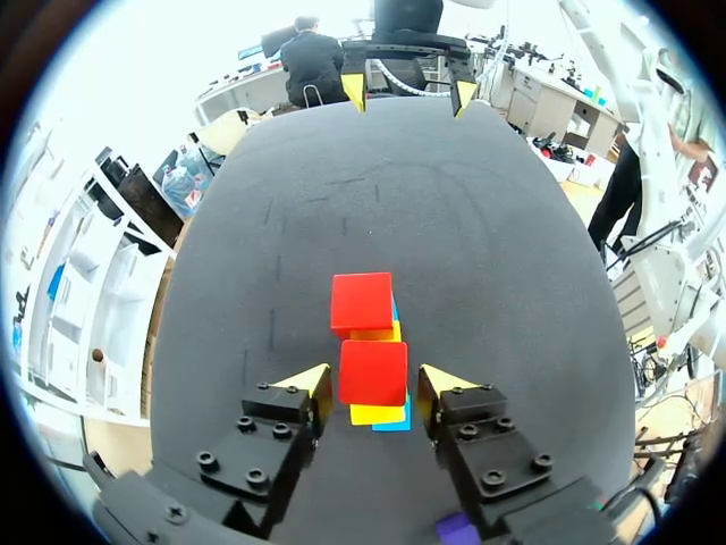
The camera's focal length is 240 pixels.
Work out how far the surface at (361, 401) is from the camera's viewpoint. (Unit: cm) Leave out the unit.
9.2
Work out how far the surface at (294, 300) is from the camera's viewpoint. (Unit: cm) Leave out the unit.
25.3
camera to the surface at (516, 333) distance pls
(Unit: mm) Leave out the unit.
215
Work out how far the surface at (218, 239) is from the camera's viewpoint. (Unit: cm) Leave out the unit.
31.1
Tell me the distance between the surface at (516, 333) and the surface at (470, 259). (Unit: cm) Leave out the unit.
10.0
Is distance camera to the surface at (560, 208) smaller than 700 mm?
yes
